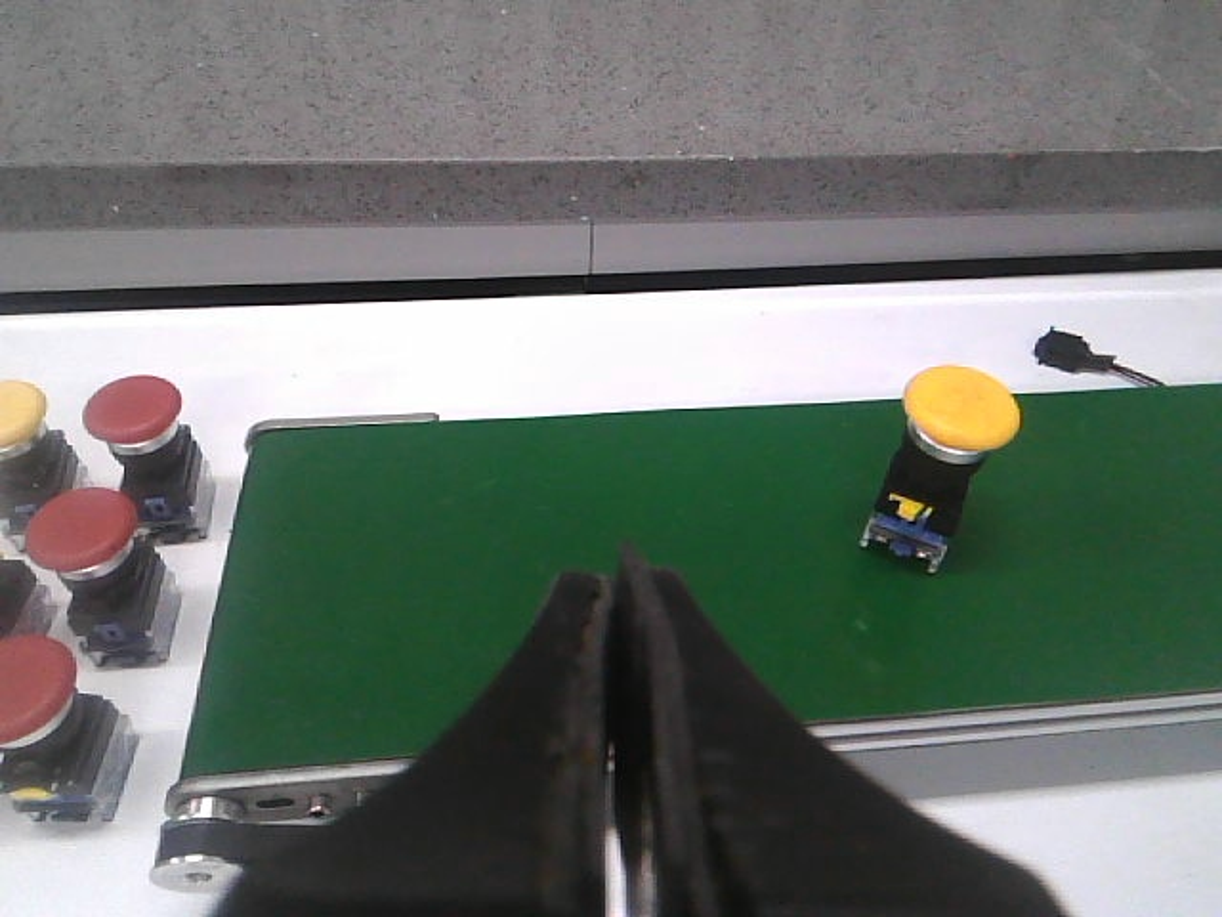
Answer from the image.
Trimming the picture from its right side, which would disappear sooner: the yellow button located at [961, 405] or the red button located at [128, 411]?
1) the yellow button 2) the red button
1

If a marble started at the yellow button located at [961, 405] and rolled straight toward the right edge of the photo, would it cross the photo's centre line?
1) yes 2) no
2

